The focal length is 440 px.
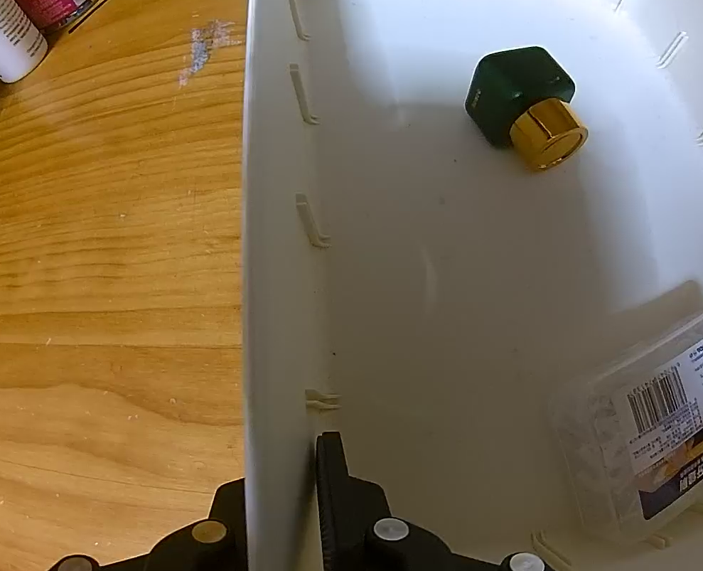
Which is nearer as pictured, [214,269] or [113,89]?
[214,269]

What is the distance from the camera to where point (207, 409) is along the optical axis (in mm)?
164

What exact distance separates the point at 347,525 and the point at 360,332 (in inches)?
3.29

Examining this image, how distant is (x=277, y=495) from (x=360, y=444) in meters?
0.063

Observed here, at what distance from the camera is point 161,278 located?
0.182m

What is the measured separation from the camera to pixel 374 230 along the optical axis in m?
0.168

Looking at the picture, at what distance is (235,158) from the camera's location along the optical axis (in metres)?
0.200

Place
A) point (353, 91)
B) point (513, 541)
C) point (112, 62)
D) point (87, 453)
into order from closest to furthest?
point (513, 541) < point (87, 453) < point (353, 91) < point (112, 62)

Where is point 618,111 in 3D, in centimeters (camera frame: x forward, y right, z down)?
(19.2, 14.6, -9.6)

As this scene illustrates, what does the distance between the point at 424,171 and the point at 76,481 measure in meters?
0.205

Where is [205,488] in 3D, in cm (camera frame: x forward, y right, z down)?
(15.4, -5.7, 8.0)

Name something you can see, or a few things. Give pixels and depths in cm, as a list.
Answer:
- gold cap [548,136]: 14.8 cm
- wooden desk [69,286]: 18.2 cm
- white bin [438,300]: 15.8 cm
- barcode label [666,421]: 10.7 cm

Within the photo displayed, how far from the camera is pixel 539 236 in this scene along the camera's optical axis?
0.168m

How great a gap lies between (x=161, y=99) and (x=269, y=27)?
0.110 m

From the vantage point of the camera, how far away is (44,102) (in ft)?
0.734

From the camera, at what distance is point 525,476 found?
0.137 meters

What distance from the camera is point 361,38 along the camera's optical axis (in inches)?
8.06

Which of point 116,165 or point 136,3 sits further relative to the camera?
point 136,3
